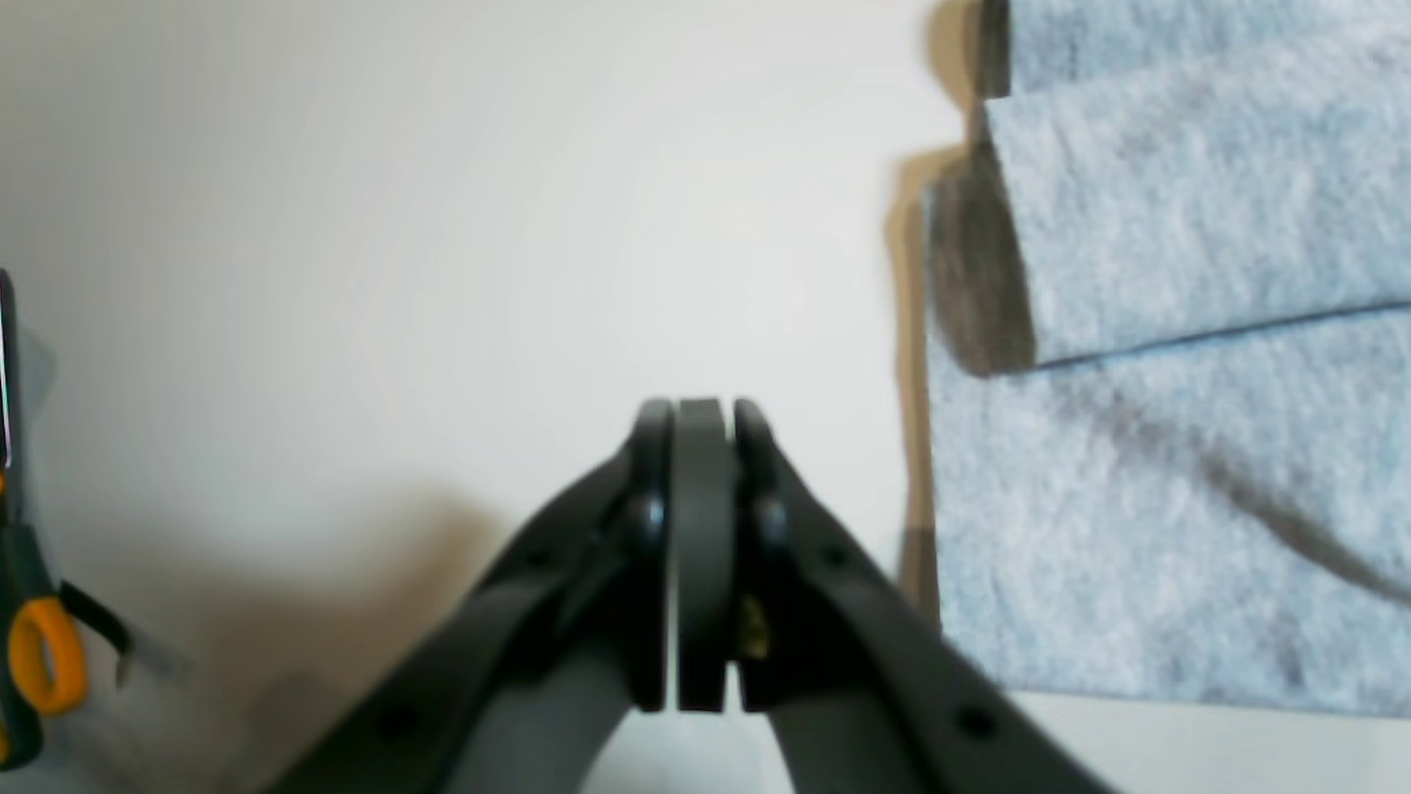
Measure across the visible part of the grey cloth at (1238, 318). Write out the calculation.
Real size ~ 15.6 cm
Endpoints: (1238, 50), (1238, 703)
Size in the image = 703 - 50 = 653 px
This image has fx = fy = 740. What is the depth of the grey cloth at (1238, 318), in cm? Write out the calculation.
Depth = focal length * real size / size in the image = 740 * 15.6 / 653 = 17.7 cm
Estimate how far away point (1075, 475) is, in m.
0.193
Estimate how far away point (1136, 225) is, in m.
0.170
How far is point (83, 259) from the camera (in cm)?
31.5
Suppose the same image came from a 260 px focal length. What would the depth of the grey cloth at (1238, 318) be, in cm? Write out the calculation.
Depth = focal length * real size / size in the image = 260 * 15.6 / 653 = 6.2 cm
